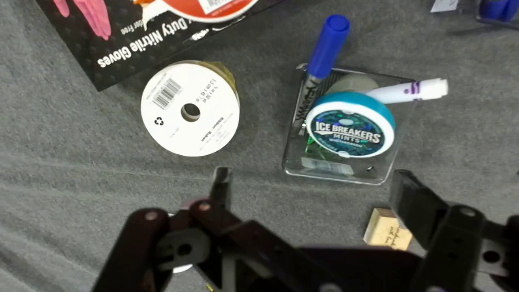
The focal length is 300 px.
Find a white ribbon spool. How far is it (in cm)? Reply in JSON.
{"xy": [191, 129], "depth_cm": 31.7}
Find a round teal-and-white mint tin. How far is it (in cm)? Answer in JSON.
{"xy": [350, 129], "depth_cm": 24.6}
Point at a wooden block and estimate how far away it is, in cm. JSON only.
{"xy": [389, 230], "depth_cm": 38.1}
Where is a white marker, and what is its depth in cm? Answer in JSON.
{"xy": [409, 91], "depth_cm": 22.8}
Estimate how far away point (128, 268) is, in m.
0.082
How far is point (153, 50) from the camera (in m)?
0.246
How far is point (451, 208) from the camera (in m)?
0.119
